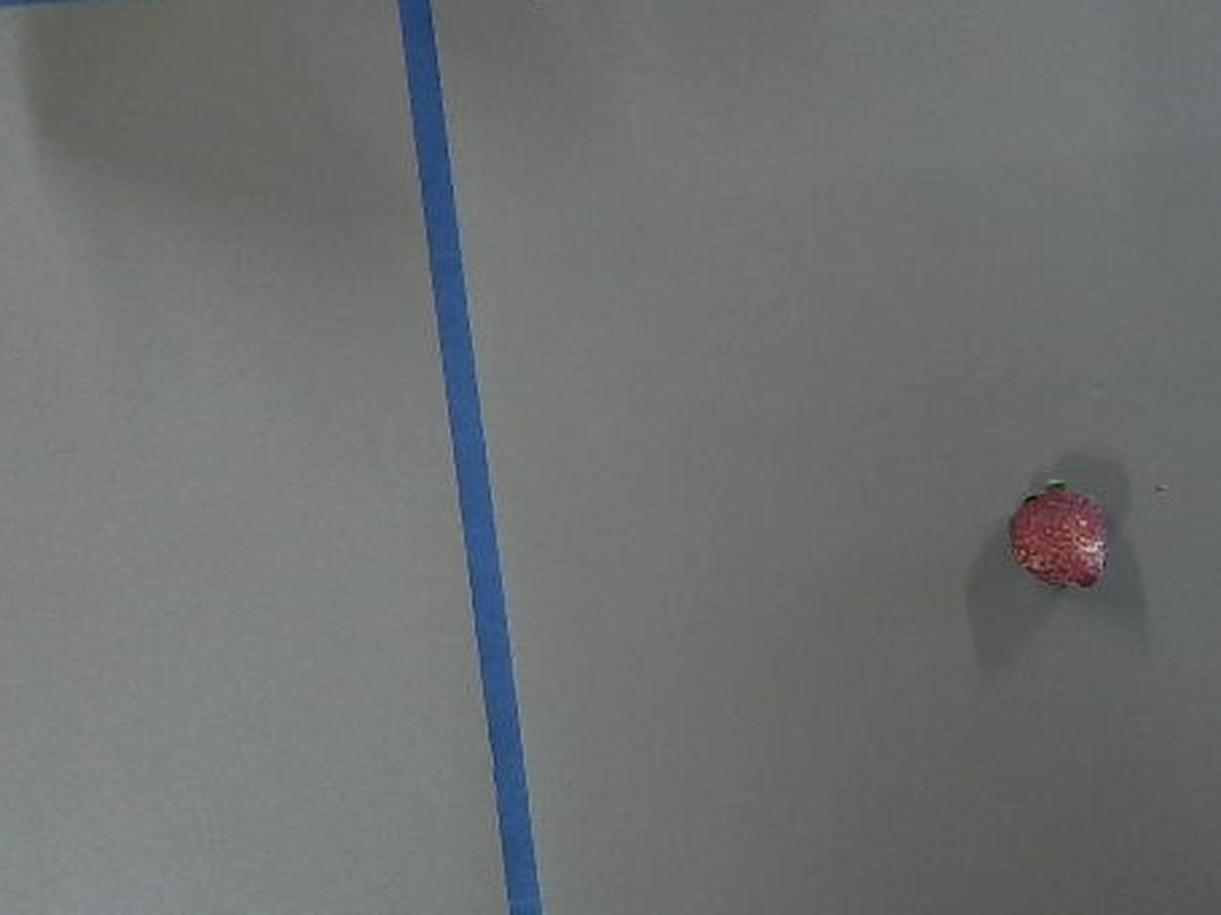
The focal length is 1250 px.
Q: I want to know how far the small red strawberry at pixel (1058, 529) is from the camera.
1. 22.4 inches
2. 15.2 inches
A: 2
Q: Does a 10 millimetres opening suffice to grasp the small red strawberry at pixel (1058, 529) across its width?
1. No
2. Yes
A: 1
